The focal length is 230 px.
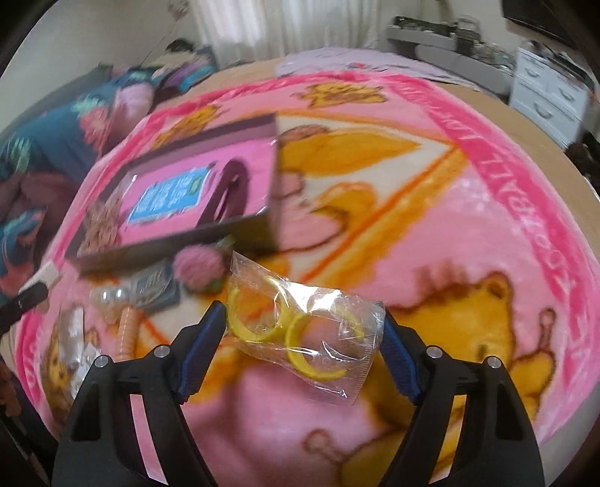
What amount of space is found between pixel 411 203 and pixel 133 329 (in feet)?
0.891

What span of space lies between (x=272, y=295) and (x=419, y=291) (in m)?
0.102

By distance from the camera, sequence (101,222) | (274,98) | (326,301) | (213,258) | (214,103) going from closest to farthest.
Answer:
(326,301) → (213,258) → (101,222) → (274,98) → (214,103)

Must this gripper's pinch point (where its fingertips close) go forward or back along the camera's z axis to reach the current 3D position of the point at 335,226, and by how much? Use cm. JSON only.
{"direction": "forward", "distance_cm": 6.6}

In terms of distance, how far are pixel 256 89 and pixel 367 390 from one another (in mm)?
696

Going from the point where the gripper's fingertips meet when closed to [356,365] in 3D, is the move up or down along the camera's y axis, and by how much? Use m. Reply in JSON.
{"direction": "down", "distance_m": 0.020}

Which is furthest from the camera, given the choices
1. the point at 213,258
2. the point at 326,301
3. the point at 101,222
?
the point at 101,222

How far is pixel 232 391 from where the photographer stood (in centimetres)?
11.9

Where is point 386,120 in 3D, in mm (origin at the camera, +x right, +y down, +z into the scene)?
(144, -205, 315)

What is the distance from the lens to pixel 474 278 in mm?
137

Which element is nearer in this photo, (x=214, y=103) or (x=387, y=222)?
(x=387, y=222)

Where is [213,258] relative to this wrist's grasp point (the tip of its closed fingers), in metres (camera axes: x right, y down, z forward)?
(-0.063, -0.027, 0.033)

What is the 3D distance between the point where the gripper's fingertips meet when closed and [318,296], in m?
0.024

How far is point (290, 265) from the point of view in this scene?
0.178 m

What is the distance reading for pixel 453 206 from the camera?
188mm

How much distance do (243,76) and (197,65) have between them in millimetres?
603

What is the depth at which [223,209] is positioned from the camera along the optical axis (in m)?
0.196

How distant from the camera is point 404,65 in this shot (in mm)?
598

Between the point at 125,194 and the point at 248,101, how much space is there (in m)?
0.361

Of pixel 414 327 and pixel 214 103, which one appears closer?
pixel 414 327

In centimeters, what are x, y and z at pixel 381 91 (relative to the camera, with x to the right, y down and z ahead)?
(19.3, -35.7, 41.9)

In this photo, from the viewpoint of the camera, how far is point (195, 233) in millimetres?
165

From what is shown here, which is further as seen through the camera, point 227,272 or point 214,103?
point 214,103

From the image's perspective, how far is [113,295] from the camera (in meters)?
0.150

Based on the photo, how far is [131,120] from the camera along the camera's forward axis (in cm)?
58.4

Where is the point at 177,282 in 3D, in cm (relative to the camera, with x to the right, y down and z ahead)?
(-9.3, 2.8, 16.0)

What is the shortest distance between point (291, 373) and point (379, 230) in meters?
0.129
